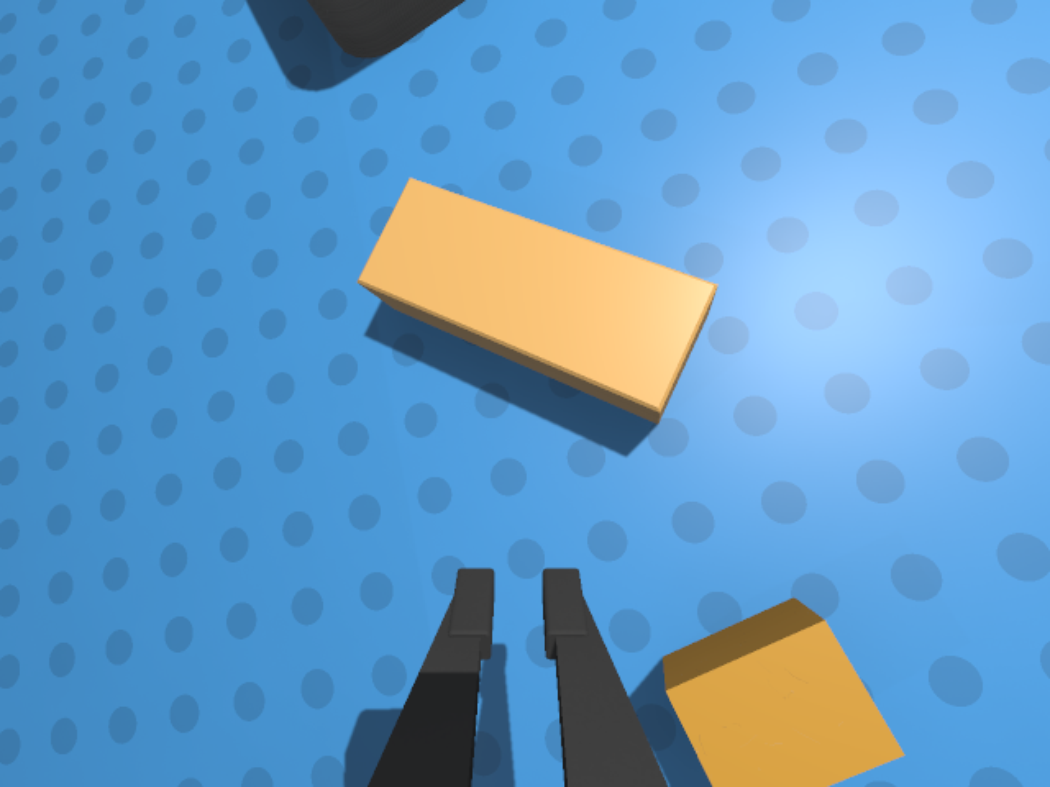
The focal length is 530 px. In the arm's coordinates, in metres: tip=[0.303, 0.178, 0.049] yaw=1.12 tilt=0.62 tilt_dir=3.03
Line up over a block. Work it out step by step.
Block: at (776, 704)
Going straight down, the gripper lands at: (581, 536)
Gap right in the image ≈ 0.065 m
Gap up in the image ≈ -0.046 m
Image right, in the arm's axes = (cos(yaw), sin(yaw)) = (cos(1.12), sin(1.12)) = (0.436, 0.900)
Image up, in the arm's axes = (-sin(yaw), cos(yaw)) = (-0.900, 0.436)
Move = gap right × image right + gap up × image up = 0.065 × (0.436, 0.900) + (-0.046) × (-0.900, 0.436) = (0.070, 0.038) m
Goal = tip + move = (0.303, 0.178) + (0.070, 0.038) = (0.373, 0.216) m
Distance to move = √(0.070² + 0.038²) = 0.080 m
Lined up to begin with (within 0.02 m)? 0.080 ≥ 0.02, so no
